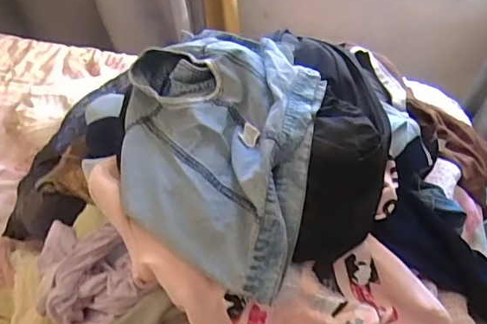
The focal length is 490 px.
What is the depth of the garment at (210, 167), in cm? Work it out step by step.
Endpoints: (229, 33), (231, 292)
Physical size ~ 34.3 cm
Size in the image = sqrt((231 - 229)**2 + (292 - 33)**2) = 259 px
Distance from the camera = focal length * physical size / size in the image = 490 * 34.3 / 259 = 64.9 cm
